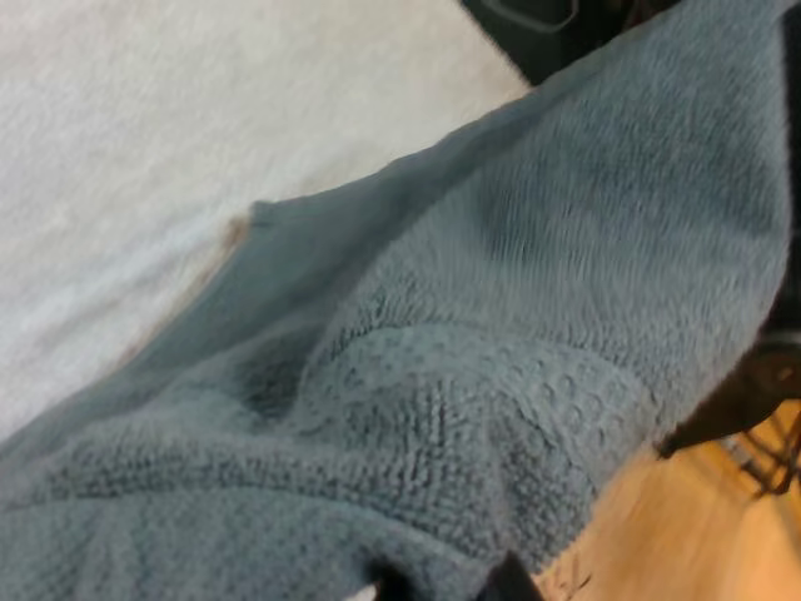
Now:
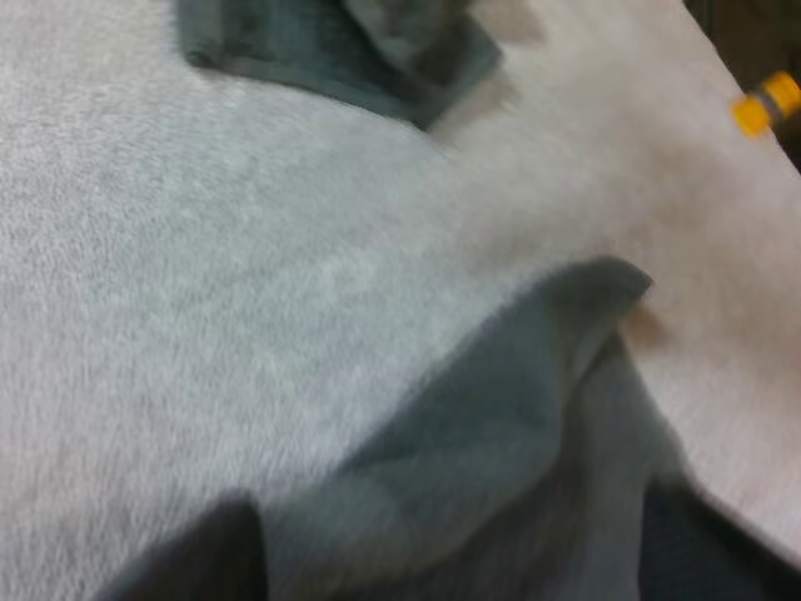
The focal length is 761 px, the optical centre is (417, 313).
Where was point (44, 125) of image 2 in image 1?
out of view
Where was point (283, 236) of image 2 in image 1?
out of view
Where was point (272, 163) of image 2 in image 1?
out of view
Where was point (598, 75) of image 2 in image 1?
out of view
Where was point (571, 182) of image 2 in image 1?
out of view
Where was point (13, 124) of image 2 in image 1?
out of view
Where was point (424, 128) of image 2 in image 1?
out of view
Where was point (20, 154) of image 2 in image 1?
out of view
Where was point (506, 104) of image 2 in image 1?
out of view
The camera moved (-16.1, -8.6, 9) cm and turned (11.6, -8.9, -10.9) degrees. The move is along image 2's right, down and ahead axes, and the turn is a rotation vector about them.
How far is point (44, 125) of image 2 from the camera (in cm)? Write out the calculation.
Same point in image 1: out of view, so can't triangulate
Estimated depth: about 25.2 cm
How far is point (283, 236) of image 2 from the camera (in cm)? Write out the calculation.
Same point in image 1: out of view, so can't triangulate
Estimated depth: about 28.5 cm
